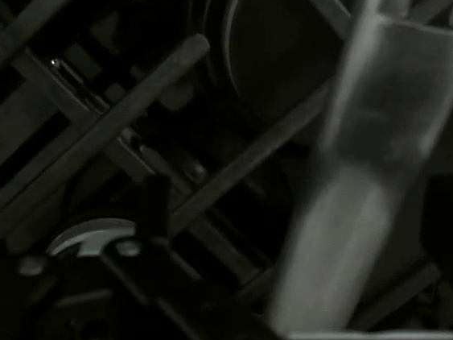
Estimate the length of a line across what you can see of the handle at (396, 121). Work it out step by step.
Real size ~ 2.7 cm
Edges: (330, 89), (436, 141)
Apparent size = sqrt((436 - 330)**2 + (141 - 89)**2) = 118 px
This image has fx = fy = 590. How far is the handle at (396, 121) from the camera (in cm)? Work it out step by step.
Distance = focal length * real size / apparent size = 590 * 2.7 / 118 = 13.5 cm
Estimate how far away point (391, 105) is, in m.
0.13
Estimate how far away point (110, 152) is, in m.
0.25
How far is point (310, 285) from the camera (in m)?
0.17
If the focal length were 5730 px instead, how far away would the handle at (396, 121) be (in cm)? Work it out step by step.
Distance = focal length * real size / apparent size = 5730 * 2.7 / 118 = 131.1 cm
